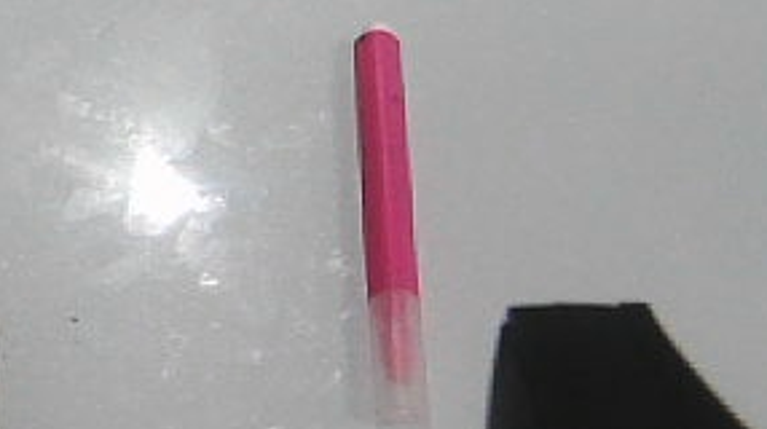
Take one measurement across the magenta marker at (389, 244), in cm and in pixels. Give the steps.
Physical size ≈ 12.5 cm
Opposite edges: (374, 28), (402, 421)
Apparent size = sqrt((402 - 374)^2 + (421 - 28)^2) = 394 px
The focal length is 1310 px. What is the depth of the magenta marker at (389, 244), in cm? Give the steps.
Distance = focal length * physical size / apparent size = 1310 * 12.5 / 394 = 41.6 cm
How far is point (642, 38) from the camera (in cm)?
44.3
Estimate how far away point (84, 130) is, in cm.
42.7
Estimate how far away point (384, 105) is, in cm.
41.2
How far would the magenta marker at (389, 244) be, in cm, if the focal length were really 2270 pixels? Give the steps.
Distance = focal length * physical size / apparent size = 2270 * 12.5 / 394 = 72.0 cm
